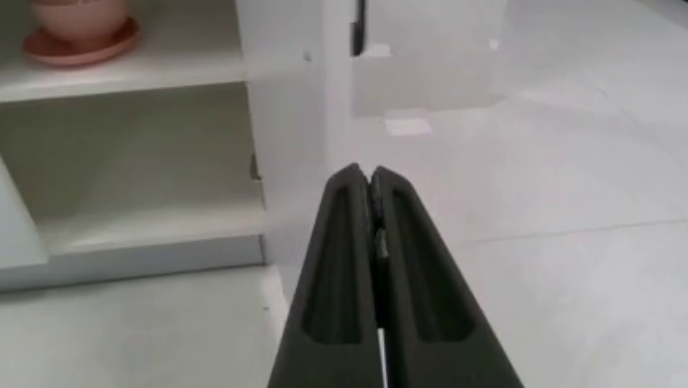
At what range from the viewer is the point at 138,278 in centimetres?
96.6

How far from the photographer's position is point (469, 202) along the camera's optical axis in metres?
1.139

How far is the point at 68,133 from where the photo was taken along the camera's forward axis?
3.550 feet

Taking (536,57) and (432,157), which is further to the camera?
(536,57)

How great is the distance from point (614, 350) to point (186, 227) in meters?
0.741

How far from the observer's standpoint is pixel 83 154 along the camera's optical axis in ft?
3.410

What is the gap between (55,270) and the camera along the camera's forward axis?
0.932m

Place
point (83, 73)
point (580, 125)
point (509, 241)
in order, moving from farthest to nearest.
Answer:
point (580, 125) > point (509, 241) > point (83, 73)

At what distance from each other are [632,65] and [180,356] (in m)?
1.527

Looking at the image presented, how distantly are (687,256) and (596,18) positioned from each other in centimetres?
117.0

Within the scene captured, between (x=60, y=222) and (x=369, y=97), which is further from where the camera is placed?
(x=369, y=97)

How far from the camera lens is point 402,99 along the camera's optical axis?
1424 millimetres

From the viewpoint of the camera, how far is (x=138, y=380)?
32.02 inches

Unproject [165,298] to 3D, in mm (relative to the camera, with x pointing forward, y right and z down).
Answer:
(932, -319, 188)

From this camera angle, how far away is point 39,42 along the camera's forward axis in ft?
2.515

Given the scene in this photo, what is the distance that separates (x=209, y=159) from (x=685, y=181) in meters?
1.048

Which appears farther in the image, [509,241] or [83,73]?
[509,241]

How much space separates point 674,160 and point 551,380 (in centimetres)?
72.9

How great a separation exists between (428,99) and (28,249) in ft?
3.327

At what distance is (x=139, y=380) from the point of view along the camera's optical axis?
813 mm

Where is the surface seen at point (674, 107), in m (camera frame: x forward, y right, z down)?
(1.435, 0.890, -0.232)

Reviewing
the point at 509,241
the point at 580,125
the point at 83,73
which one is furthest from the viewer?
the point at 580,125

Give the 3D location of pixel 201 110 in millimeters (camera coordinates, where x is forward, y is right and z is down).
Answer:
(1130, -309, -178)
